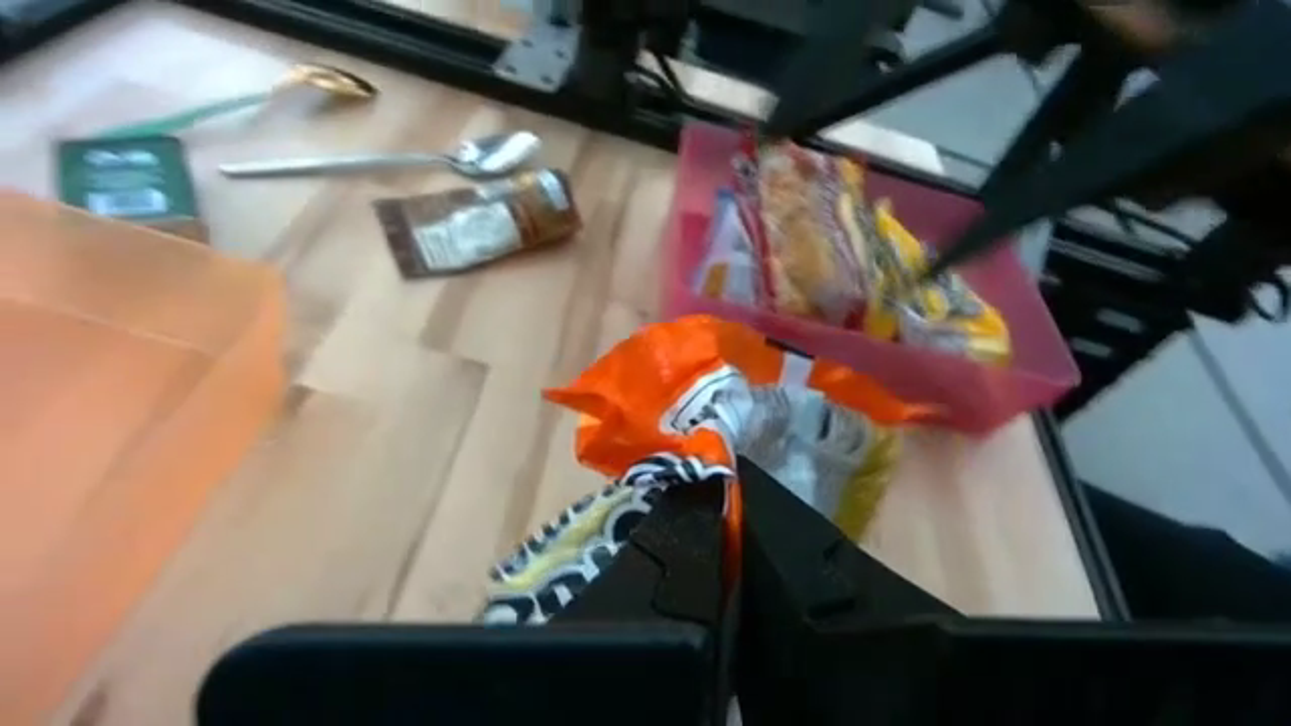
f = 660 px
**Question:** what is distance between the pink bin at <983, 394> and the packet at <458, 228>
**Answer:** 34.1 centimeters

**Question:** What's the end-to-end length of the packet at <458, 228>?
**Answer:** 12.1 centimeters

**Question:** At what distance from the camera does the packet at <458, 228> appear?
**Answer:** 42.4 centimeters

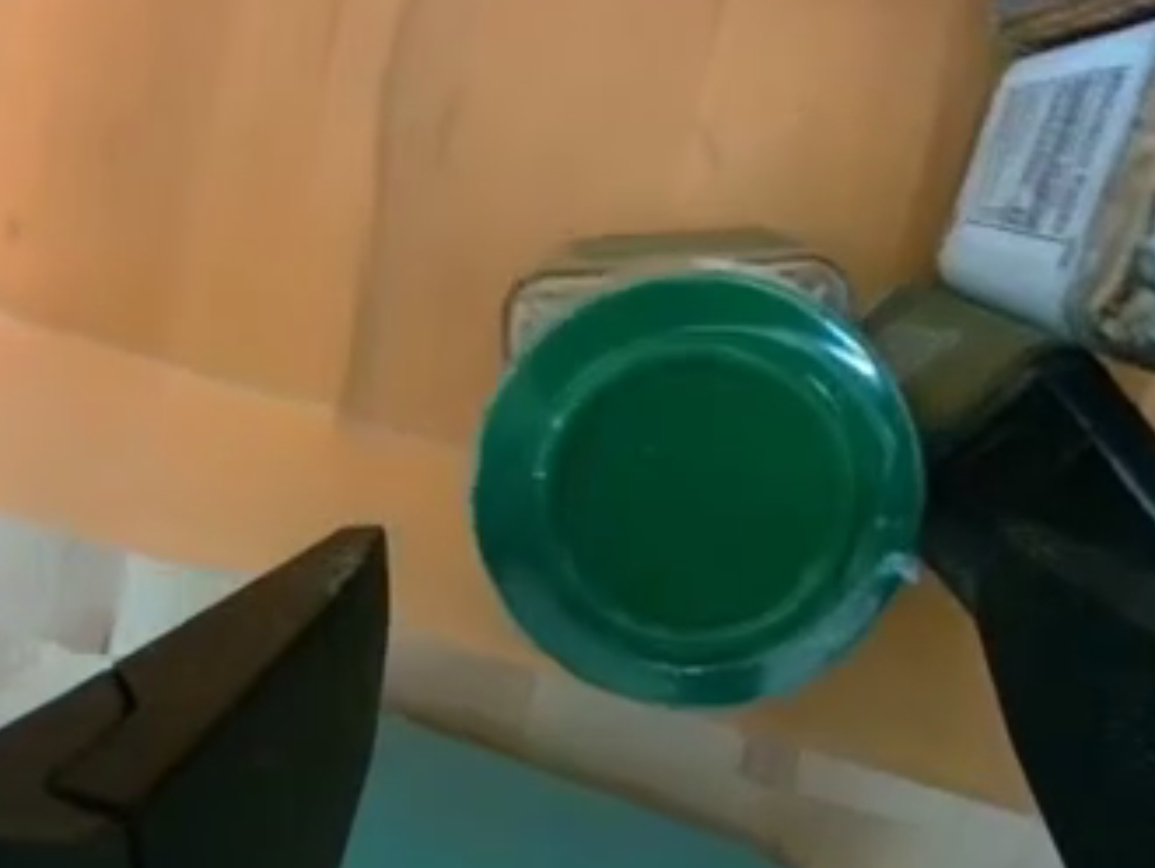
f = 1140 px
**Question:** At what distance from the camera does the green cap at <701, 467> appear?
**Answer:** 10.7 centimeters

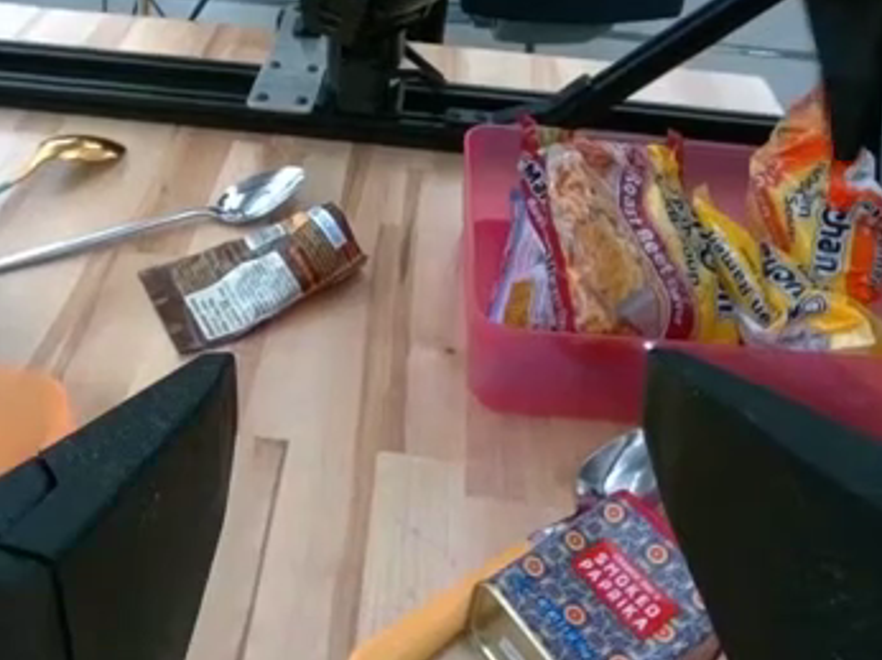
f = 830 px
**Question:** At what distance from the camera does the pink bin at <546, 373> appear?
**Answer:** 40.8 centimeters

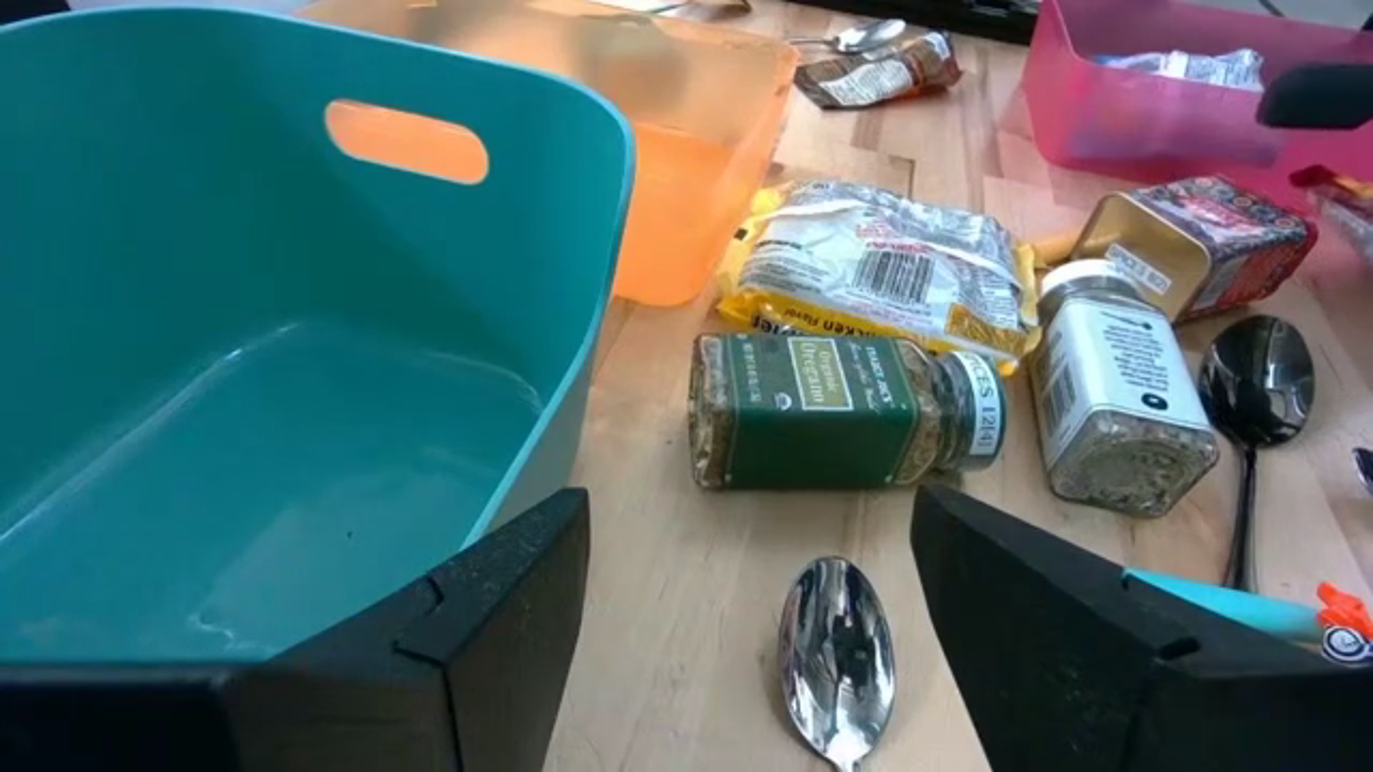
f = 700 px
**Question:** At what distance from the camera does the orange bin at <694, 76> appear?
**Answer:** 42.1 centimeters

